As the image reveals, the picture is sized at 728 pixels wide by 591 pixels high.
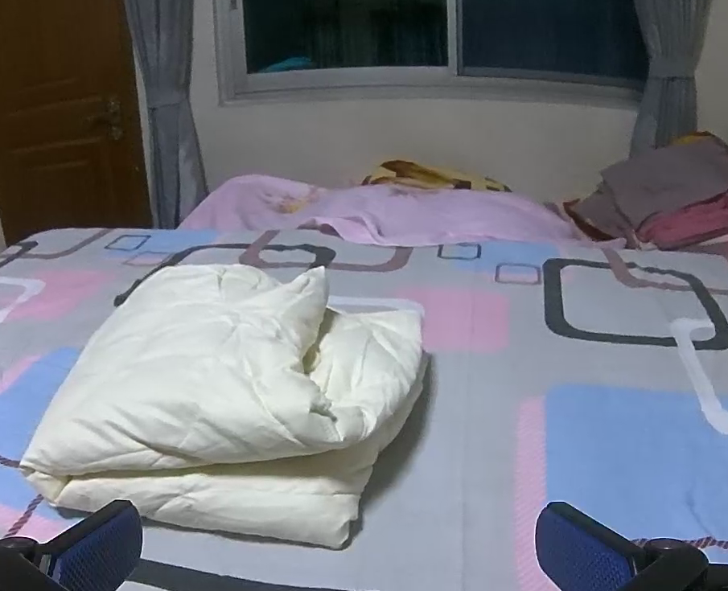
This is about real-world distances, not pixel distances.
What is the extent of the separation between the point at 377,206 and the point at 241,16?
1.497 meters

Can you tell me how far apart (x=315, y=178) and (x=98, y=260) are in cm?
156.5

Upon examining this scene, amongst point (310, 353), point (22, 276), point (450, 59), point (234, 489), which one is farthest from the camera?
point (450, 59)

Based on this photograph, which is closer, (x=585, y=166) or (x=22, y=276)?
(x=22, y=276)

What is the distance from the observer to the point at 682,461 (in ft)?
1.403

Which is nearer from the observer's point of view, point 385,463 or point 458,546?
point 458,546

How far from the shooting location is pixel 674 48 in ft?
6.370

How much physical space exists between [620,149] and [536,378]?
1.964 m

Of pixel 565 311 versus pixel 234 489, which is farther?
pixel 565 311

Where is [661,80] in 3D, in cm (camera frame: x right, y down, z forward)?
(111.2, -83.7, 199.2)

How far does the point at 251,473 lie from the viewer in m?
0.342

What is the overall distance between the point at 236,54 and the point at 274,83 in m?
0.198

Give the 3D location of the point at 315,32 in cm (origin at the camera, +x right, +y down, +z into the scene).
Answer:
(-18.2, -104.8, 224.6)

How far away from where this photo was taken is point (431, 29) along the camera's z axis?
2.181 meters

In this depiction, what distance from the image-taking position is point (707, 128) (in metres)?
2.053

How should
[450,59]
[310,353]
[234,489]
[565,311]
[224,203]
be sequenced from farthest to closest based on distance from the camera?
1. [450,59]
2. [224,203]
3. [565,311]
4. [310,353]
5. [234,489]

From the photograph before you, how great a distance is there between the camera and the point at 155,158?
2274 mm

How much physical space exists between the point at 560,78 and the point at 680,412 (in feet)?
6.476

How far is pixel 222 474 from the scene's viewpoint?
0.339 metres

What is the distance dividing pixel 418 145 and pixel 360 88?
12.45 inches

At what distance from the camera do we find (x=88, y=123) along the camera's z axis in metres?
2.364

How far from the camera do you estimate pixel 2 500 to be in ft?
1.136

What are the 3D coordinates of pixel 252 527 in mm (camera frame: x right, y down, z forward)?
(-66, 136, 335)
